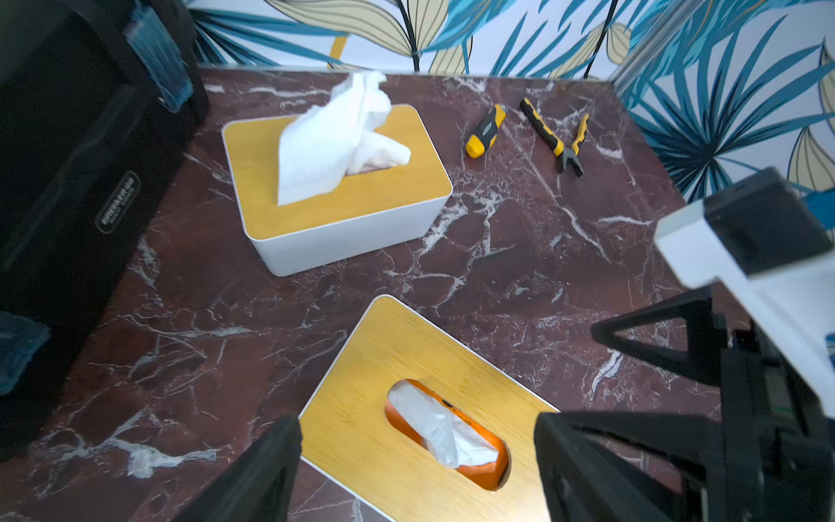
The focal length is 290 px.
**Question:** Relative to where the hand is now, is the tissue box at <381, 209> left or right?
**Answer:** left

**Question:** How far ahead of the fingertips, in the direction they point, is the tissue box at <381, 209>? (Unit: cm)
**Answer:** 22.1

